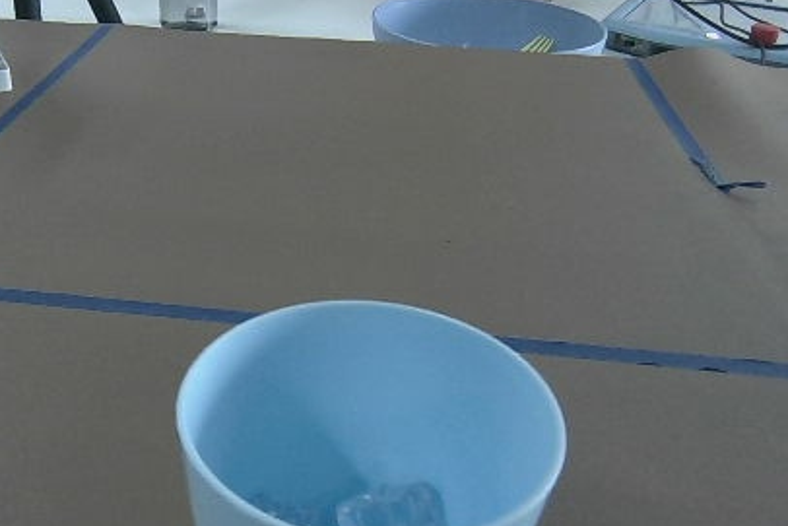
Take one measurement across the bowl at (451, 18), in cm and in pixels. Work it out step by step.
Physical span ≈ 19.7 cm
Opposite edges: (373, 13), (603, 29)
Span in pixels = √((603 − 373)² + (29 − 13)²) = 231 px
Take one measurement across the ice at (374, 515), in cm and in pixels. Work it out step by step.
Physical span ≈ 2.6 cm
Opposite edges: (336, 520), (442, 508)
Span in pixels = √((442 − 336)² + (520 − 508)²) = 107 px
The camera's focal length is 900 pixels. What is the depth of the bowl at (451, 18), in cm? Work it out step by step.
Depth = focal length × physical span / span in pixels = 900 × 19.7 / 231 = 76.8 cm
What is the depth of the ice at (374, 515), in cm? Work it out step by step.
Depth = focal length × physical span / span in pixels = 900 × 2.6 / 107 = 21.9 cm
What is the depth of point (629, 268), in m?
0.41
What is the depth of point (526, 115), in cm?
56.6
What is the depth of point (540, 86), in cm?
61.3
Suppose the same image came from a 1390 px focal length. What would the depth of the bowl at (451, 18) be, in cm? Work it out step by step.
Depth = focal length × physical span / span in pixels = 1390 × 19.7 / 231 = 118.5 cm
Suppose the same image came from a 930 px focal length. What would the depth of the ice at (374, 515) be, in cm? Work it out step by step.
Depth = focal length × physical span / span in pixels = 930 × 2.6 / 107 = 22.6 cm
